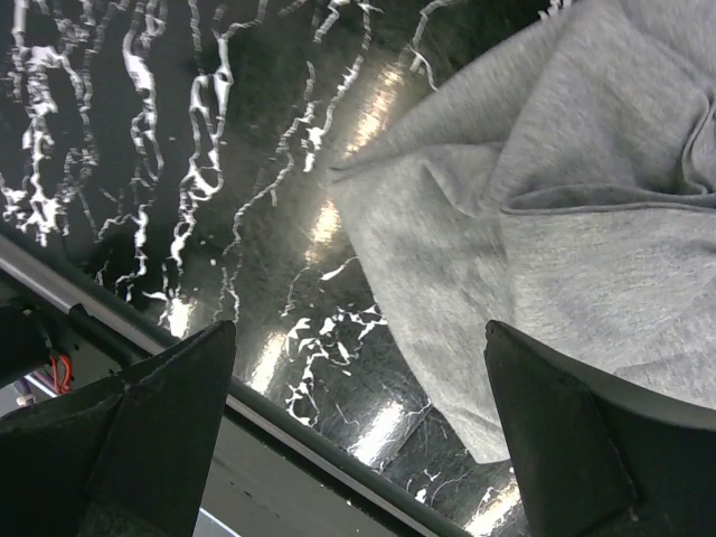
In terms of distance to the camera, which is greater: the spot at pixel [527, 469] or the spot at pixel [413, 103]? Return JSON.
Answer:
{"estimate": "spot at pixel [413, 103]"}
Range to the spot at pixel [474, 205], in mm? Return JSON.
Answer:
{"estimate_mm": 189}
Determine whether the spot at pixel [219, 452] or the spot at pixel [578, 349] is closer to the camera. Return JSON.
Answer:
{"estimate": "spot at pixel [578, 349]"}
